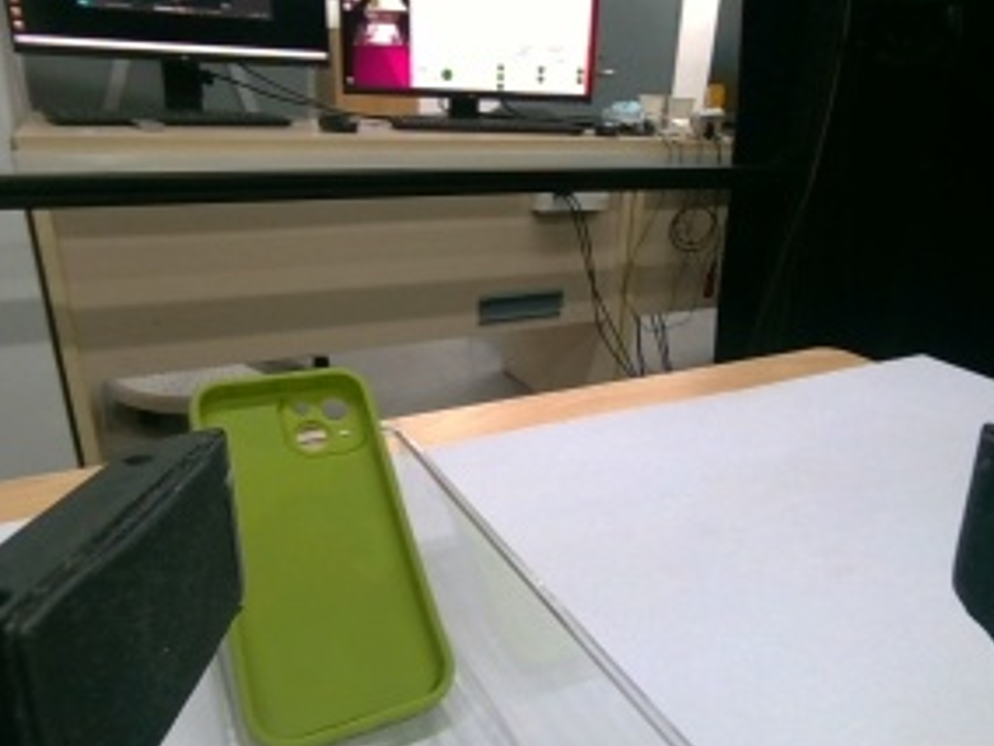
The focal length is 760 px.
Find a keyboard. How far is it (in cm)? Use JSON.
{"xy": [561, 131], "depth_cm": 171.3}
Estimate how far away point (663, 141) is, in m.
1.714
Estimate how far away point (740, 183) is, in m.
1.443
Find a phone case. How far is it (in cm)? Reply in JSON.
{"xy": [341, 656], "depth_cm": 28.0}
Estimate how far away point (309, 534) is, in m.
0.303
